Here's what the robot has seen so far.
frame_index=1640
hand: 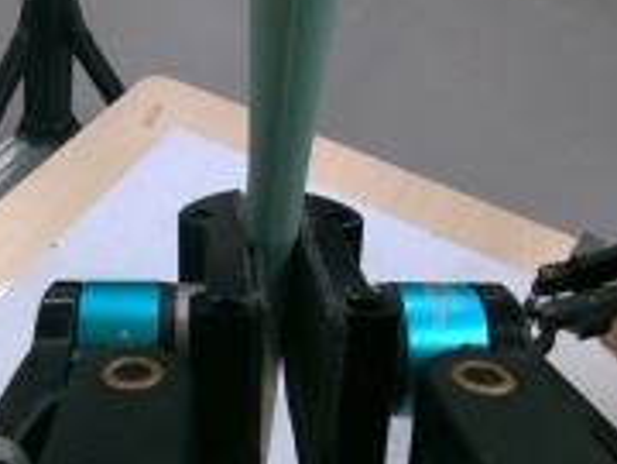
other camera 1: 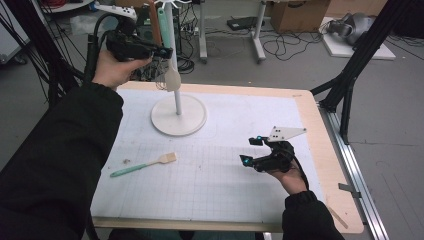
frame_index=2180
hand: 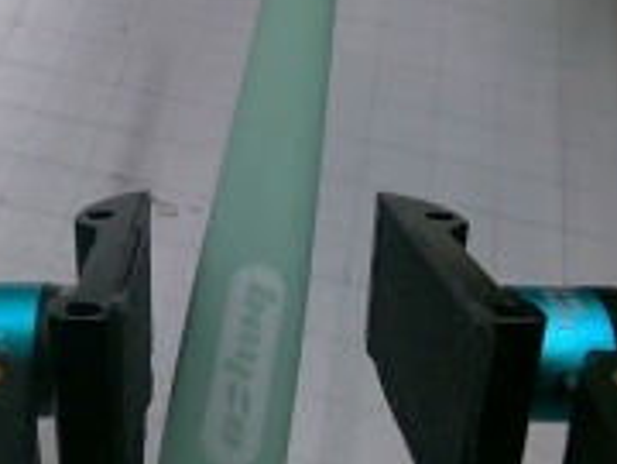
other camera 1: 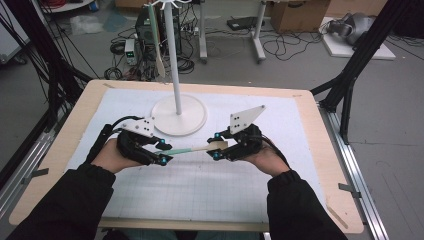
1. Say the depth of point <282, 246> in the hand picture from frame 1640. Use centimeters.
Roughly 9.5 cm.
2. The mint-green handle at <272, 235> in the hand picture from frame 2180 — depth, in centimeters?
Roughly 11.8 cm.
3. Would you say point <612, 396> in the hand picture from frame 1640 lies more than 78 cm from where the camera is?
No.
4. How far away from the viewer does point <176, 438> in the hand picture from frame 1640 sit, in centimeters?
Roughly 6.2 cm.
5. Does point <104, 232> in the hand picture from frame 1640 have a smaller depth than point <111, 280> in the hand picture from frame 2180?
No.
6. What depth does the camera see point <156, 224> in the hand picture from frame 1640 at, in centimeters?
Roughly 58.1 cm.
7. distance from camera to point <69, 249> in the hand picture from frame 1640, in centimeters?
Roughly 53.7 cm.
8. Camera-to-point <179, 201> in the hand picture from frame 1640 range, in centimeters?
Roughly 60.9 cm.
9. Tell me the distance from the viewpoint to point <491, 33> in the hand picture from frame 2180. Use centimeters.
Roughly 31.6 cm.
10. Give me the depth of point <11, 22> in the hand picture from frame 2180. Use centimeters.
Roughly 27.7 cm.
